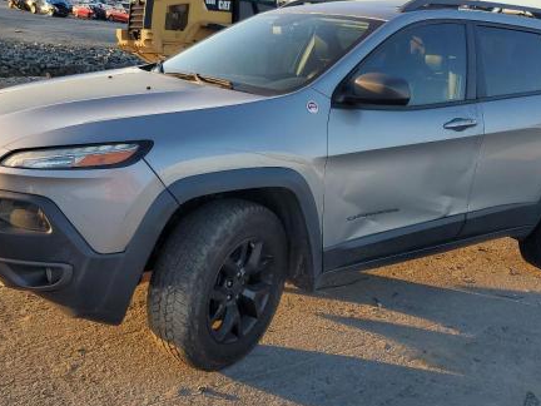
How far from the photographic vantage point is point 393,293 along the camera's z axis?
4.53 m

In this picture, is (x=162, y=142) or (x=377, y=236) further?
(x=377, y=236)

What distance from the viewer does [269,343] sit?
3.72 m

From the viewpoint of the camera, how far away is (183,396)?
3.15 meters

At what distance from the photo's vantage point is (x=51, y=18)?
50.8 metres

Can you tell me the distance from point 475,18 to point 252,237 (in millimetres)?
2208

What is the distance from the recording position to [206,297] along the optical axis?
10.3ft

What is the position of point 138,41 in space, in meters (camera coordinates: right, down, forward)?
(-3.20, -3.90, 16.64)

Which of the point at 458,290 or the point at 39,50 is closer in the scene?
the point at 458,290

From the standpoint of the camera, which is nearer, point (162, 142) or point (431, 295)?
point (162, 142)

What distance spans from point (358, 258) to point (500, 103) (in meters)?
1.50

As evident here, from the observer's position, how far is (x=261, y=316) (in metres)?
3.48

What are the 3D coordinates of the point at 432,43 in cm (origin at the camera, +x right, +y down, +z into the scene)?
(97, -96, 408)

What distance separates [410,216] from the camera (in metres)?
3.93

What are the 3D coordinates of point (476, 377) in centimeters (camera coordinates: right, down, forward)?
(107, 91, 355)

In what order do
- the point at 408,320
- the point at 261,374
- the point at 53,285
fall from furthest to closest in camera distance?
the point at 408,320 > the point at 261,374 > the point at 53,285

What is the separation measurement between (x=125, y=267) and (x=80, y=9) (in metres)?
57.4

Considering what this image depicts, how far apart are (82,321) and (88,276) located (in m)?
1.00

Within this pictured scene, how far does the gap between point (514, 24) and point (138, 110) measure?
2835mm

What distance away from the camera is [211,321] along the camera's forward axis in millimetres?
3274

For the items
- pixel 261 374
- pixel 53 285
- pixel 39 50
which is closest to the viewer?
pixel 53 285

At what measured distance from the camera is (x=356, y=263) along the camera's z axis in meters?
3.78

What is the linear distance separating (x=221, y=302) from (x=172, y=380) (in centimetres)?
43
